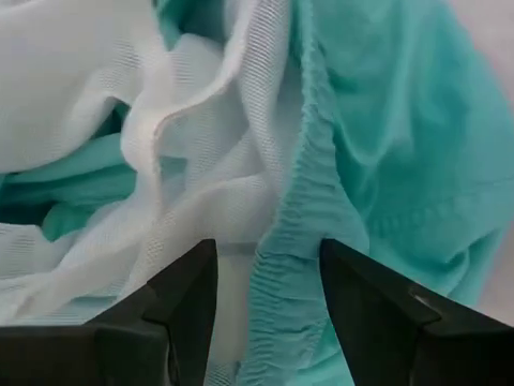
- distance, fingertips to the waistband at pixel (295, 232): 0.013 meters
